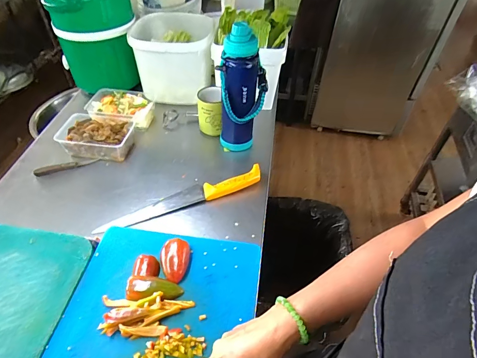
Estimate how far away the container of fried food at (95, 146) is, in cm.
79.9
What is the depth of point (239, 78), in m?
0.675
